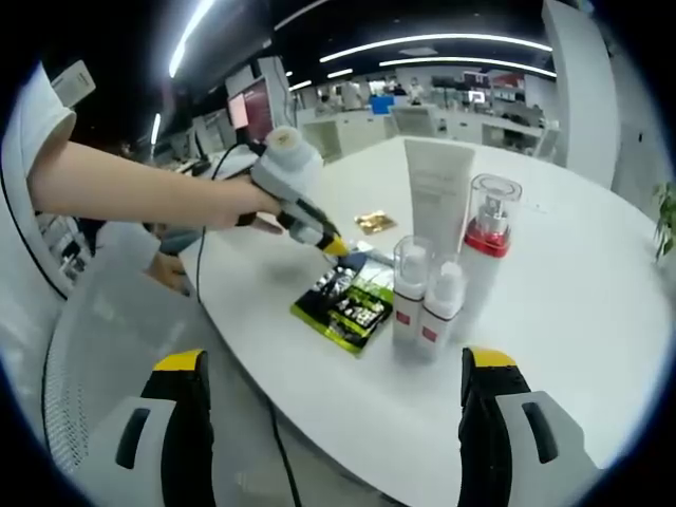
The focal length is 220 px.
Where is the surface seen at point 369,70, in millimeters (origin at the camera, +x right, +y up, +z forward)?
(736, 3924, 3530)

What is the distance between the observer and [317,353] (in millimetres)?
235

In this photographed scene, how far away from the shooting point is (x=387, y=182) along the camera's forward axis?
573mm

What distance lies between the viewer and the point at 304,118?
3116 mm

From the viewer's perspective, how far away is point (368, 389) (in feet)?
0.624

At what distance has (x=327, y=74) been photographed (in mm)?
3782

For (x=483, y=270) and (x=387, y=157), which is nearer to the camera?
(x=483, y=270)

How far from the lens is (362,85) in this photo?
381.1 centimetres

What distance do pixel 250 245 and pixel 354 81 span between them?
5066 millimetres

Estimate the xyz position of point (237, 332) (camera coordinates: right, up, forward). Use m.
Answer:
(-0.135, -0.108, 0.276)

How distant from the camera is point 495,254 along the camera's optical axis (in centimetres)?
13.2

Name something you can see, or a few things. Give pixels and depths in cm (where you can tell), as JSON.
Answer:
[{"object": "gold sachet", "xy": [372, 223], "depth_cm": 42.0}, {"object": "grey chair", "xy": [116, 349]}, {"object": "pump bottle", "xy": [488, 238], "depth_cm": 13.5}, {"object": "upright white tube", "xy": [438, 190], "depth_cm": 15.9}, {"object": "round white table", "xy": [570, 327]}]

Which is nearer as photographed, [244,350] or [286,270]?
[244,350]

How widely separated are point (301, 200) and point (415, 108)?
1910mm

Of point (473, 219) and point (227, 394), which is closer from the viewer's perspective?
point (473, 219)

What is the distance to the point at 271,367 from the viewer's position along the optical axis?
8.96 inches

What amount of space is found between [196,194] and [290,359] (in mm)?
217

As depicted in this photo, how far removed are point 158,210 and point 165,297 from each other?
172 mm
